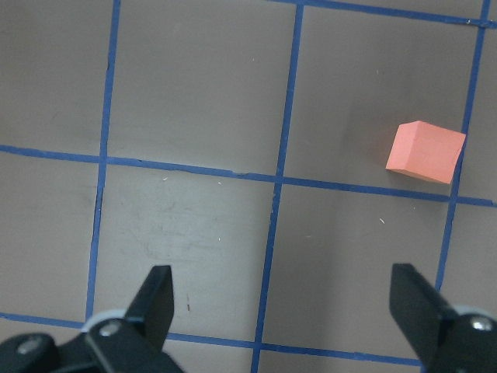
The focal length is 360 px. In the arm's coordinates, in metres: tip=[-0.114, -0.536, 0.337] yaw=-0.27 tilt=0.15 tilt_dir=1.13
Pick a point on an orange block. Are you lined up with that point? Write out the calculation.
Orange block: at (425, 151)
Going straight down, the gripper lands at: (262, 200)
Error right in the image ≈ 0.192 m
Error up in the image ≈ 0.061 m
Image right, in the arm's axes = (cos(yaw), sin(yaw)) = (cos(-0.27), sin(-0.27)) = (0.964, -0.267)
Image up, in the arm's axes = (-sin(yaw), cos(yaw)) = (0.267, 0.964)
Move = error right × image right + error up × image up = 0.192 × (0.964, -0.267) + 0.061 × (0.267, 0.964) = (0.201, 0.008) m
Goal = tip + move = (-0.114, -0.536) + (0.201, 0.008) = (0.087, -0.528) m
Distance to move = √(0.201² + 0.008²) = 0.201 m
Lined up (within 0.02 m)? 0.201 ≥ 0.02, so no
